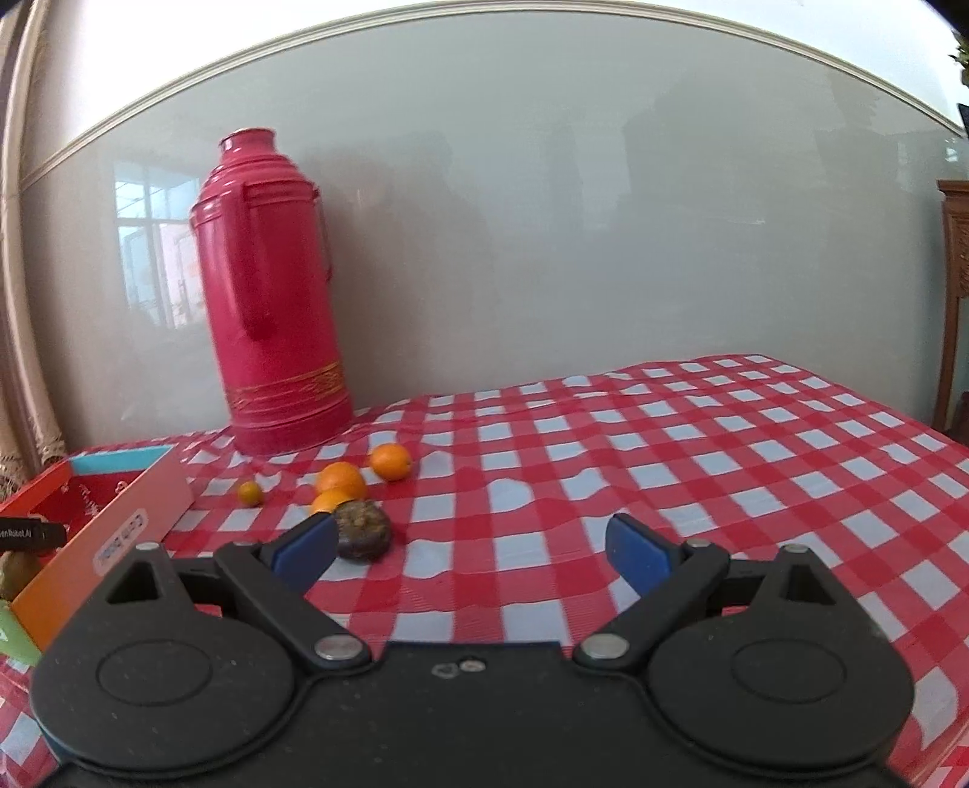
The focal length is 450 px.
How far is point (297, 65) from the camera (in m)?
0.452
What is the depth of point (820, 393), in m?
0.398
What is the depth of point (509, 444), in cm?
40.6
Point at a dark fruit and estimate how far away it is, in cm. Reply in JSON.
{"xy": [364, 526], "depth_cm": 25.9}
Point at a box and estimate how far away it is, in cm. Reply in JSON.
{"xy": [115, 502], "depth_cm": 24.3}
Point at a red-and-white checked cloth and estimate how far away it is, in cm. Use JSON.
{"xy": [751, 453], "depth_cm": 31.7}
